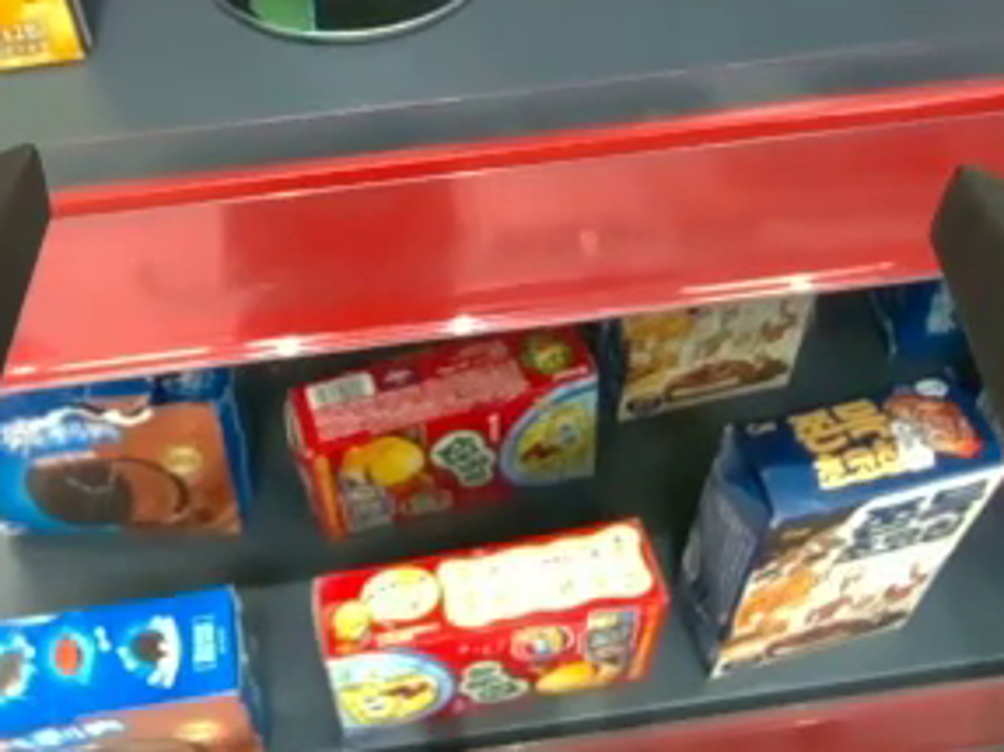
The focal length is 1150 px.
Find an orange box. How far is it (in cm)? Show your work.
Pixel: (463, 631)
Edges: (326, 657), (667, 594)
Apparent size = sqrt((667 - 326)^2 + (657 - 594)^2) = 347 px
True size ≈ 14.3 cm
Depth = focal length * true size / apparent size = 1150 * 14.3 / 347 = 47.4 cm
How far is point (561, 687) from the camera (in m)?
0.512
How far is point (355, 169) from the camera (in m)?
0.215
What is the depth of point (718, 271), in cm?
23.0
